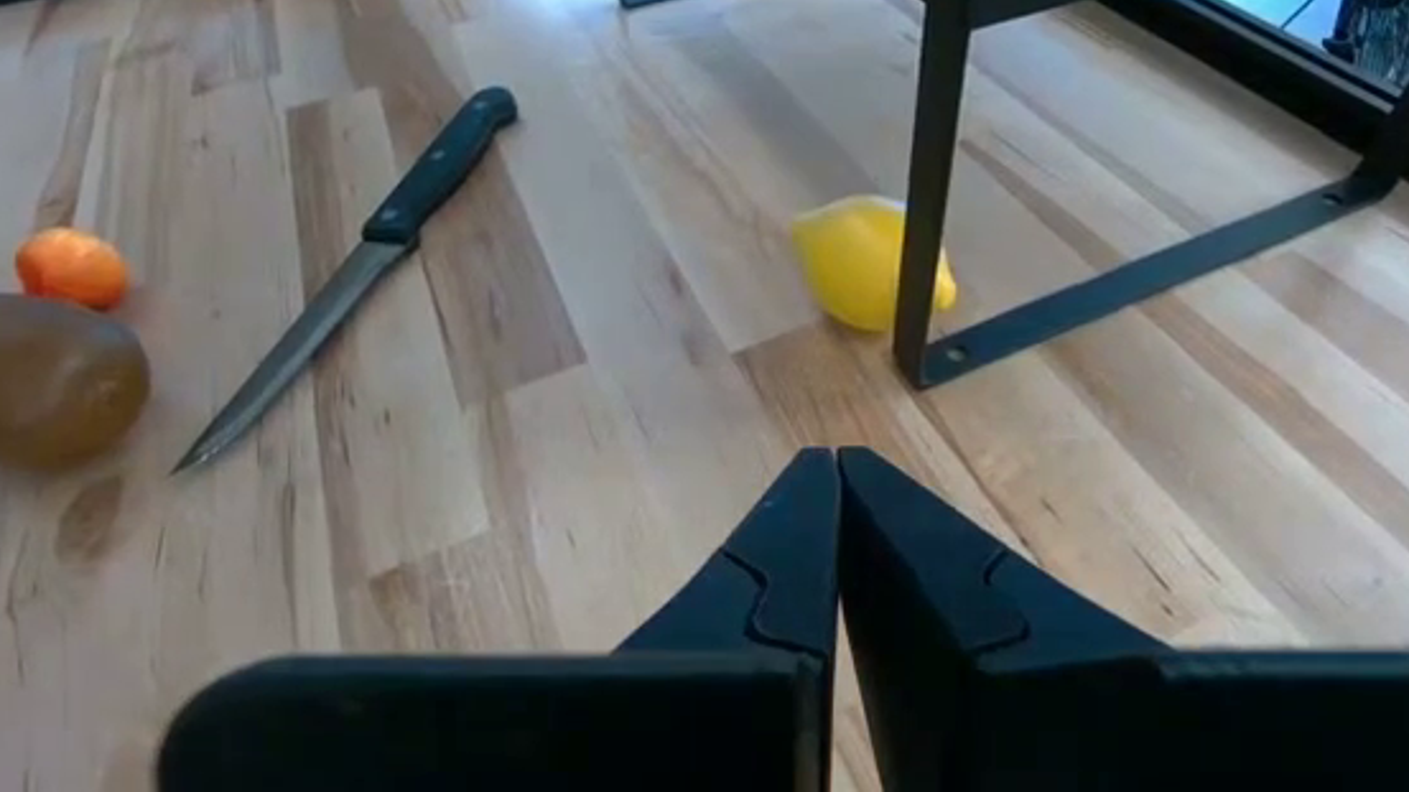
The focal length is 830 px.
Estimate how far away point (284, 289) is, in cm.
31.3
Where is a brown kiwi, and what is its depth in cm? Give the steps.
Position in the image: (42, 362)
Edge pixels: (43, 299), (43, 467)
Span in pixels = 467 − 299 = 168 px
Real span ≈ 5.1 cm
Distance = focal length × real span / span in pixels = 830 × 5.1 / 168 = 25.2 cm
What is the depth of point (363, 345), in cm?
29.1
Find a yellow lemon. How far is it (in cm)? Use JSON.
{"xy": [849, 233], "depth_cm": 26.7}
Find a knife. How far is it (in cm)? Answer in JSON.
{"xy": [449, 159], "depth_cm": 34.8}
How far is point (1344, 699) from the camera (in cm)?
3.5
